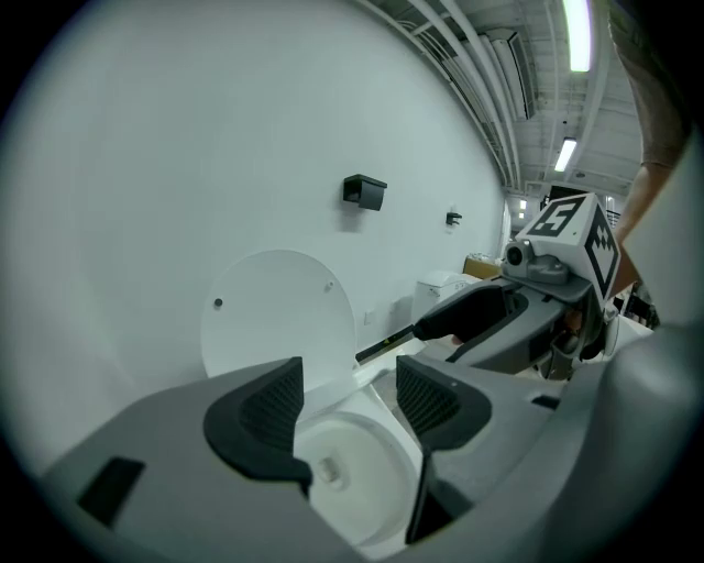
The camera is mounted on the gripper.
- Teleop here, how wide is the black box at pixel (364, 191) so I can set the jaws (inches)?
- 7 inches.
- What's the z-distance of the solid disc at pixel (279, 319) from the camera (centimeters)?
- 36 centimeters.
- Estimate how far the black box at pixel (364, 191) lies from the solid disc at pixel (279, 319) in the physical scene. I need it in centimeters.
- 58 centimeters.
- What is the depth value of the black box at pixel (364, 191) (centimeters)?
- 64 centimeters.
